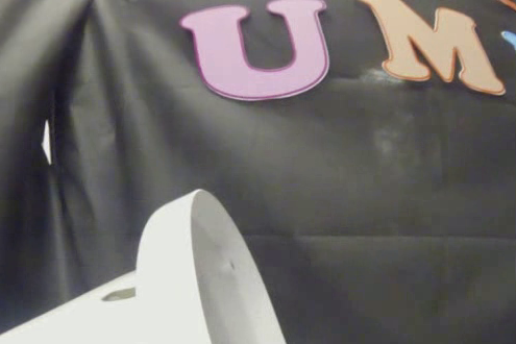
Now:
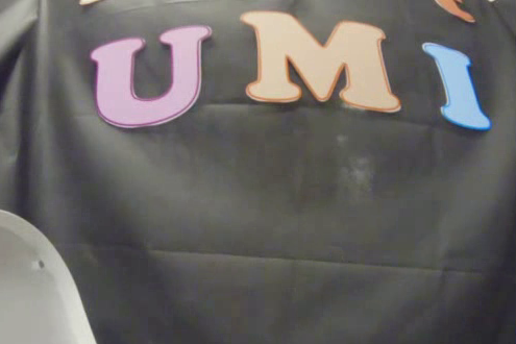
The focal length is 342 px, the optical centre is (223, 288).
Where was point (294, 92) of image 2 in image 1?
[424, 71]
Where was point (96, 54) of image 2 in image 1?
[188, 22]
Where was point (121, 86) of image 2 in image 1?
[232, 55]
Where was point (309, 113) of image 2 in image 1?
[436, 93]
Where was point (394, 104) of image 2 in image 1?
[500, 88]
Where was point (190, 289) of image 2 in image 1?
[347, 273]
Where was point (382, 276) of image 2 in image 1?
[511, 250]
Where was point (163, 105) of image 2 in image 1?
[288, 77]
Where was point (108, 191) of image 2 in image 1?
[241, 169]
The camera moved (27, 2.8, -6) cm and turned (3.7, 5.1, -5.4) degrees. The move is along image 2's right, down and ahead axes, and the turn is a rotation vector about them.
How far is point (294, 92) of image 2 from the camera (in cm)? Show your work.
Same point in image 1: (424, 71)
Lens distortion: too large to triangulate
Depth by eye ≈ 63.5 cm
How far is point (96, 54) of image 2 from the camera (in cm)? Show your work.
Same point in image 1: (188, 22)
Lens distortion: too large to triangulate
Depth by eye ≈ 66.2 cm
